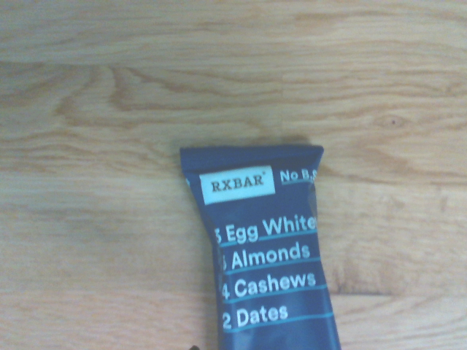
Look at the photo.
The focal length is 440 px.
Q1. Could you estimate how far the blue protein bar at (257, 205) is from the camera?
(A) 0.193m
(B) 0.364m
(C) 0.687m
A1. A

